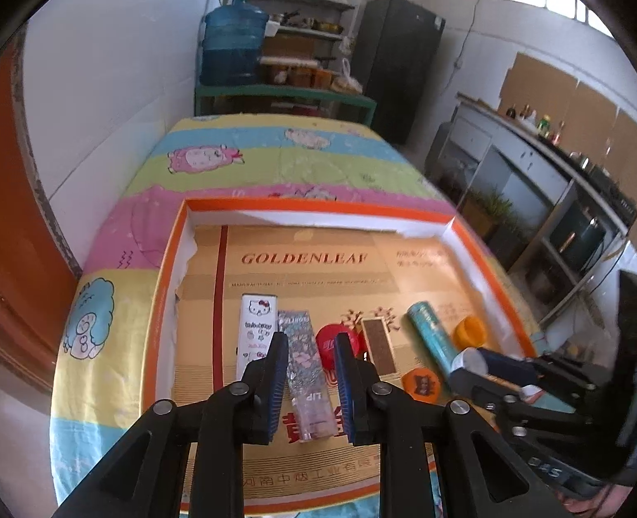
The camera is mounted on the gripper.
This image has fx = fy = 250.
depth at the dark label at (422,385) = 144mm.
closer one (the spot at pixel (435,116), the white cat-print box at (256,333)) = The white cat-print box at (256,333).
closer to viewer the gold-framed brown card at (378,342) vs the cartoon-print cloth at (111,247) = The gold-framed brown card.
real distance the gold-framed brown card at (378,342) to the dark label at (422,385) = 44mm.
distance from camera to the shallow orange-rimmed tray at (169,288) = 154mm.
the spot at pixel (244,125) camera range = 467mm.
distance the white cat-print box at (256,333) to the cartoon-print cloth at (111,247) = 175mm.
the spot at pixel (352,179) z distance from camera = 357mm.
